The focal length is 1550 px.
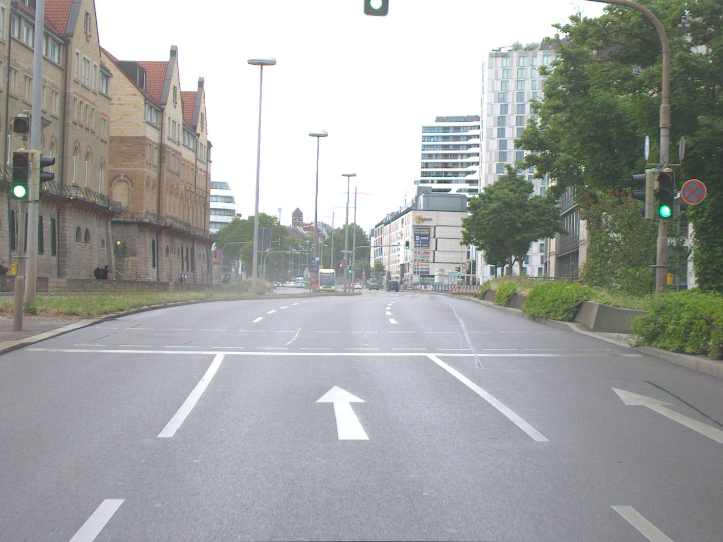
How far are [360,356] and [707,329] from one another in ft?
15.8

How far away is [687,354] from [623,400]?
519 cm

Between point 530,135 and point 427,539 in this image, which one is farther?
point 530,135

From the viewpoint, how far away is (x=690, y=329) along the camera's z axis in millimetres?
21219

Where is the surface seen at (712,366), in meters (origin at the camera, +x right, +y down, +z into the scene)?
(4.35, 1.17, 19.21)

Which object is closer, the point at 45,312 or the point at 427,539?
the point at 427,539

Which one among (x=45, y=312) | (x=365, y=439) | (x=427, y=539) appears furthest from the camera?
(x=45, y=312)

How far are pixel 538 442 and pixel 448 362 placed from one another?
8131 mm

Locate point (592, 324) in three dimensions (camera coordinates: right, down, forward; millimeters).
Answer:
(4427, 1030, 29704)

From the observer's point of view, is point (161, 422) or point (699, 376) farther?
point (699, 376)

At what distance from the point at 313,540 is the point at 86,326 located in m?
20.5

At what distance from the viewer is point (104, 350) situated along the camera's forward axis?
22.6 metres

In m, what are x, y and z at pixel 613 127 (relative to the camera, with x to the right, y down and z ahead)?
(7.37, -4.17, 45.23)

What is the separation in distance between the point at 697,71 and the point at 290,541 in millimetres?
25875

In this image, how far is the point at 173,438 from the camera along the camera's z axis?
12.2 meters

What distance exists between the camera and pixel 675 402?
15.8 metres

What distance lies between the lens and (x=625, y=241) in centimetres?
4039

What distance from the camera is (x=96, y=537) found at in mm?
8311

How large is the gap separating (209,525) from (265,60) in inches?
2781

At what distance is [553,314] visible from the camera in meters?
34.0

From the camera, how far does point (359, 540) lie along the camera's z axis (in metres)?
8.12

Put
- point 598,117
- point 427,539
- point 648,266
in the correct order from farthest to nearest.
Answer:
point 598,117 > point 648,266 > point 427,539

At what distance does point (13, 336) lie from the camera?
24341 mm
